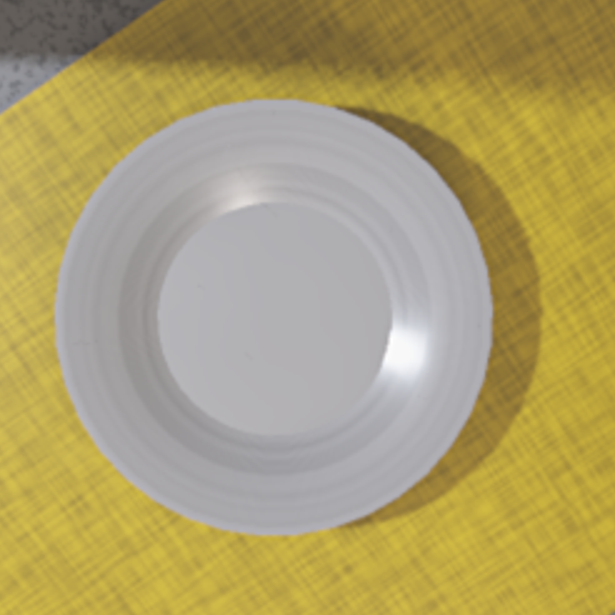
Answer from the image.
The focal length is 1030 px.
I'd like the distance from the camera to the plate @ (273,316). Use inches. Answer: 14.3
Distance of the spot at pixel (186,418) from the lens? Use inches. Answer: 14.2
I want to know how far the spot at pixel (511,193) is from the plate @ (273,316). Use inches. Answer: 3.7
Checking: how far is the spot at pixel (511,193) from my camera right now? Use inches. Answer: 14.5
Is the spot at pixel (201,13) less than 25 inches from the camera? (Y/N) Answer: Y.
How far does the camera sit from the spot at pixel (458,128)? Use inches. Answer: 14.4
Find the distance between the spot at pixel (281,476) and the camera. Use inches. Answer: 14.2
